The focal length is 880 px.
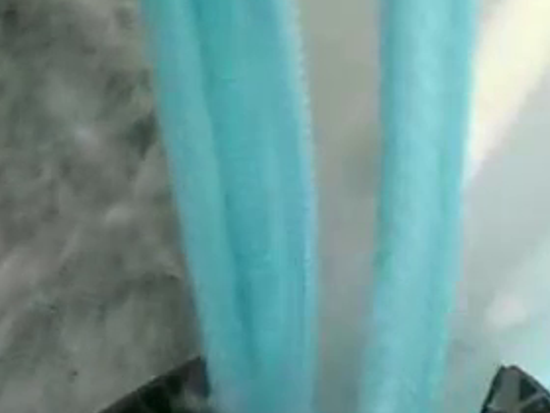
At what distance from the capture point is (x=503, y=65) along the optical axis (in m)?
0.183

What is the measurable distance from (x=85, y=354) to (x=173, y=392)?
0.027 m

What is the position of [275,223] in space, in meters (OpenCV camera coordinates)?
(0.000, 0.002, 0.115)

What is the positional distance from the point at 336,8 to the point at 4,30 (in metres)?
0.062

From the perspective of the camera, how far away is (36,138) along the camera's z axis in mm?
134

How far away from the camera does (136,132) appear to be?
143mm

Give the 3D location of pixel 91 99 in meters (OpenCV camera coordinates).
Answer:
(-0.028, -0.017, 0.139)

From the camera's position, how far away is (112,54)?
14.1 centimetres

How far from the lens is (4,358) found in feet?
0.427

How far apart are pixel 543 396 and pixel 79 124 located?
0.079 metres

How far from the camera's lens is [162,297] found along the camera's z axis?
0.470 feet

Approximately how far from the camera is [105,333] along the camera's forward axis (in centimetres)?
13.8

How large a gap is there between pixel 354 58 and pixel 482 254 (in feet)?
0.152

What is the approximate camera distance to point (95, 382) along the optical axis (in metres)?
0.137

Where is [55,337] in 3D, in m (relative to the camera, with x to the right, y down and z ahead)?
(-0.033, 0.020, 0.134)

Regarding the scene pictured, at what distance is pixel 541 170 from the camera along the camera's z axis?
183mm
